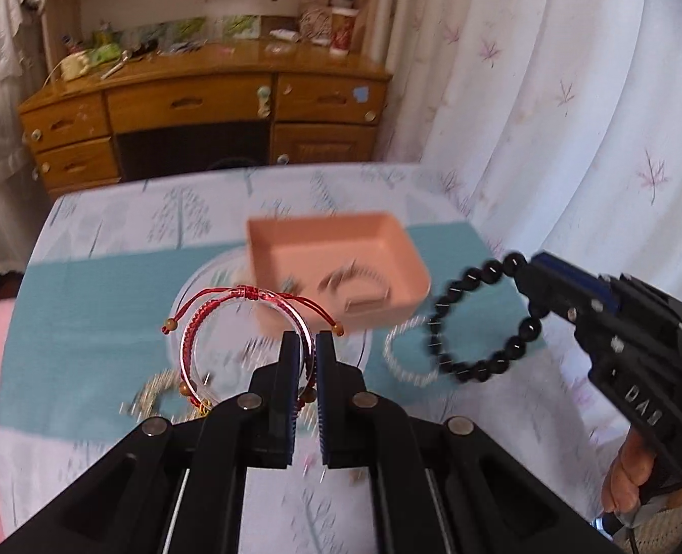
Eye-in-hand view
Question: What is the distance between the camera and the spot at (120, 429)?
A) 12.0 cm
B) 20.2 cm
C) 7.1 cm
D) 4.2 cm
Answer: B)

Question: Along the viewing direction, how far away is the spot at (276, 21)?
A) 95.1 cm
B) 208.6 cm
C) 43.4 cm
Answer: A)

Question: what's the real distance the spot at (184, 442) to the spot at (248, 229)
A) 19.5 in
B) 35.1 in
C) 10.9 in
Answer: C)

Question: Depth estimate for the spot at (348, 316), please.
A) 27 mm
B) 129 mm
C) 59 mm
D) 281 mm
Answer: D)

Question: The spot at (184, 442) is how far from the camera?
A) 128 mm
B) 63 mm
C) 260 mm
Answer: B)

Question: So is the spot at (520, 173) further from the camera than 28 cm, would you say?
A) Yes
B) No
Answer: A)

